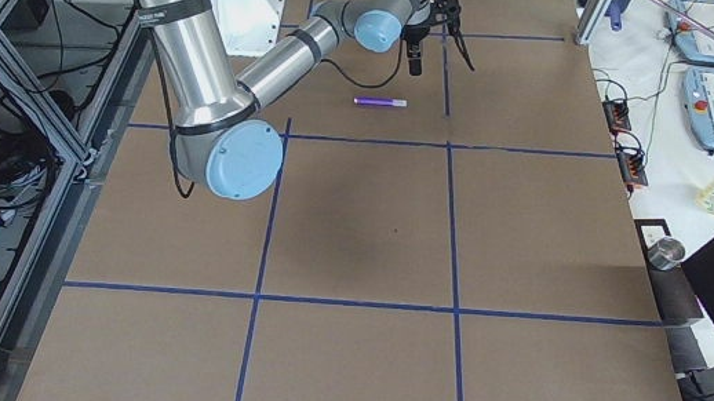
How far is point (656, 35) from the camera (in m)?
1.620
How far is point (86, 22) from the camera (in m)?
2.561
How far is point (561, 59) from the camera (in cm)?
140.5
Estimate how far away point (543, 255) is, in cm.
107.7
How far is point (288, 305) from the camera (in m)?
1.013
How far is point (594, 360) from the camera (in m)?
0.954
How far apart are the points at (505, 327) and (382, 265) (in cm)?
26.6
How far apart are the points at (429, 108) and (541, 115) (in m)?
0.284
